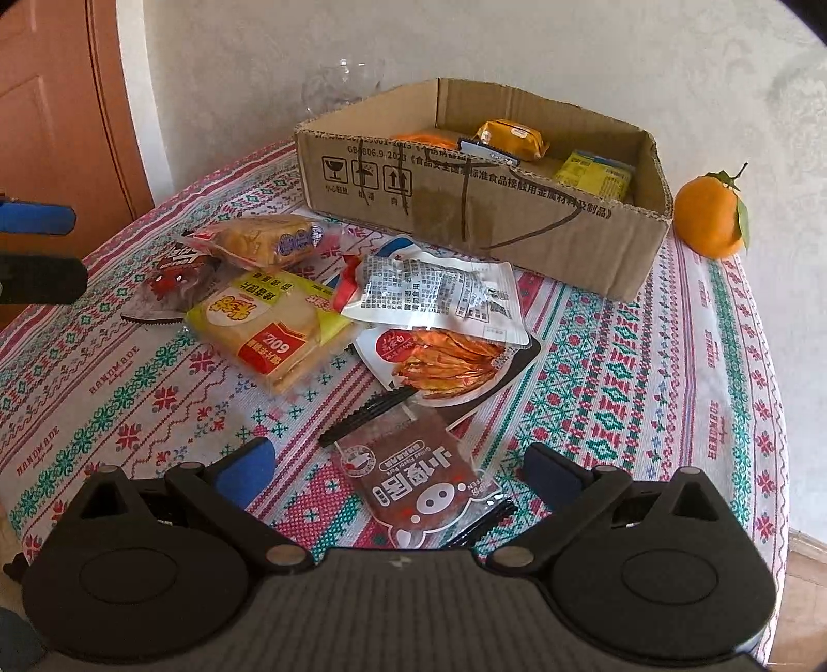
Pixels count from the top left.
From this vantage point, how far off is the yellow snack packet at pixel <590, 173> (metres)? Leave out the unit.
0.29
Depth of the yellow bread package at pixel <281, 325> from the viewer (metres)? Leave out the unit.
0.17
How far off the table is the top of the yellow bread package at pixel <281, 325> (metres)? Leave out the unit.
0.03
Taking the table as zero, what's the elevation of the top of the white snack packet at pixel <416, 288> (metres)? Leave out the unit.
0.04
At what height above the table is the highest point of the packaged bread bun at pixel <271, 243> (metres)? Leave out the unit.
0.04
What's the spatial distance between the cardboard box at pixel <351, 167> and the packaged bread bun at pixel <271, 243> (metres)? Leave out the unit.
0.09
